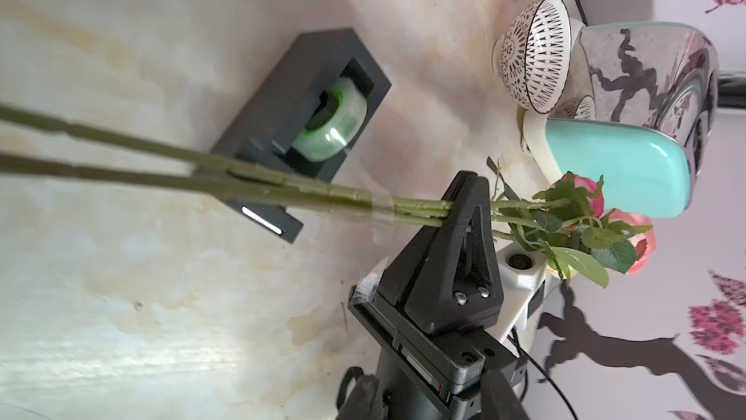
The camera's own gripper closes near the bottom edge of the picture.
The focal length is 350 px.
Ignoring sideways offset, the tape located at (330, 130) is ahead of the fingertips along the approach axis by 12.8 centimeters.
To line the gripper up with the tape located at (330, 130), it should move 5.3 centimeters left and 3.0 centimeters up.
